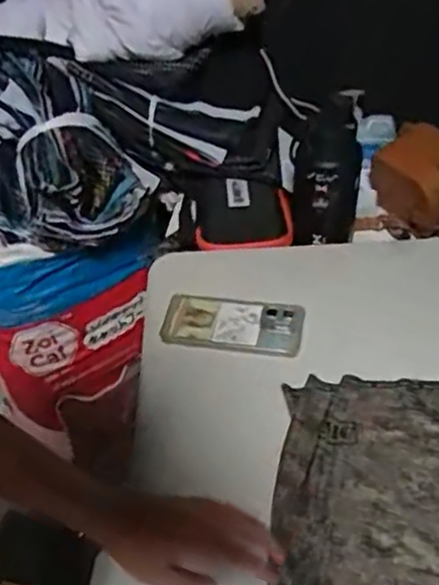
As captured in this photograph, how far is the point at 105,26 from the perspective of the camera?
3.313 feet

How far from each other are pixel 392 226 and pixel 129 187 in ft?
1.481

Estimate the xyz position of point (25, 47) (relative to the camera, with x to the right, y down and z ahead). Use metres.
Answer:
(-0.300, -0.371, 1.056)

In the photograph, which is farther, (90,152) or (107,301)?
(107,301)

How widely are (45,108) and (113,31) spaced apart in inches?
5.88

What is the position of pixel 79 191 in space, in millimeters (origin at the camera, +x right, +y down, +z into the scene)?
(-196, -138, 935)

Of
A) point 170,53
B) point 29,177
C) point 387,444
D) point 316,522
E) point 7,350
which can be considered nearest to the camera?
point 316,522

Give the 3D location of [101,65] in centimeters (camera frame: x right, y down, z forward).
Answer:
(-17.8, -33.6, 103.2)

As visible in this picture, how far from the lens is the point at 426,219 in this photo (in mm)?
1092

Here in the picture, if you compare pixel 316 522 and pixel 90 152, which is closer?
pixel 316 522

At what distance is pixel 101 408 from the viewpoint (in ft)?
4.397

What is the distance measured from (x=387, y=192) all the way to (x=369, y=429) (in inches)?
21.86

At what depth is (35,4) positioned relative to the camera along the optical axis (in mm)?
1072

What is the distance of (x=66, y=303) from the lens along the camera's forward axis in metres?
1.152

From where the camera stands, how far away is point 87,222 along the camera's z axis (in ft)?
3.247

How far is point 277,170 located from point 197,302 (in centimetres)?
30.7

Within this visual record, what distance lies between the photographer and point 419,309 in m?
0.929

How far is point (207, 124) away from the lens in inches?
41.98

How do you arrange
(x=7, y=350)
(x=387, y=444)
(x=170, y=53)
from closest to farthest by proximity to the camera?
(x=387, y=444)
(x=170, y=53)
(x=7, y=350)

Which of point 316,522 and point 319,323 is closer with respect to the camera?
point 316,522

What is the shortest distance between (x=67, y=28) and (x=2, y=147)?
20.3cm

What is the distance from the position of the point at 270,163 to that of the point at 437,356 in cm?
38.1

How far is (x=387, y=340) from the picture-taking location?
964 millimetres
